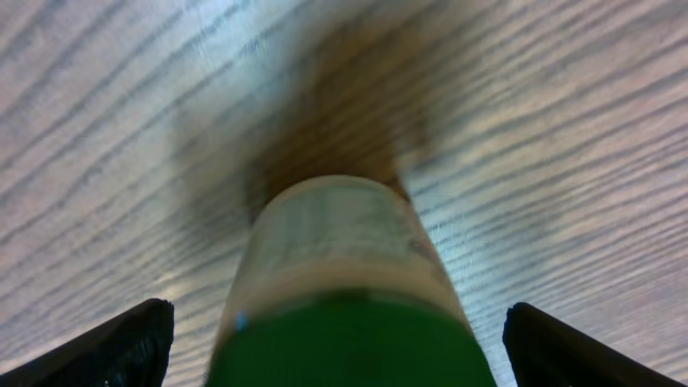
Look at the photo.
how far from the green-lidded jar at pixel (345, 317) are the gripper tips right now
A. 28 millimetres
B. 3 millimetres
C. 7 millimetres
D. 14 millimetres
A.

